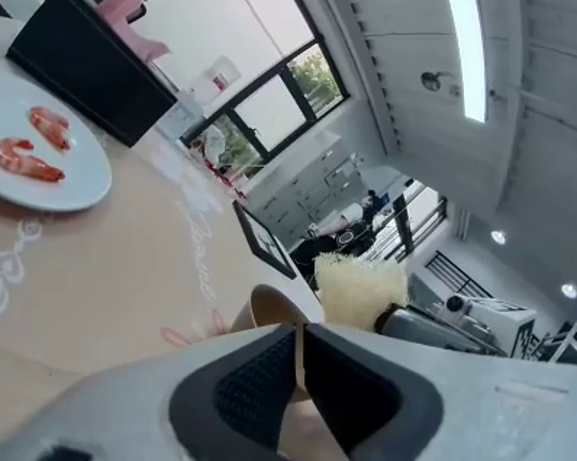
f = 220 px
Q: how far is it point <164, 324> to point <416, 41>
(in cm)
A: Roughly 285.6 cm.
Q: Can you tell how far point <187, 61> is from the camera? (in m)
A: Roughly 1.952 m.
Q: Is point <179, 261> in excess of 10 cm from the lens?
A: Yes.
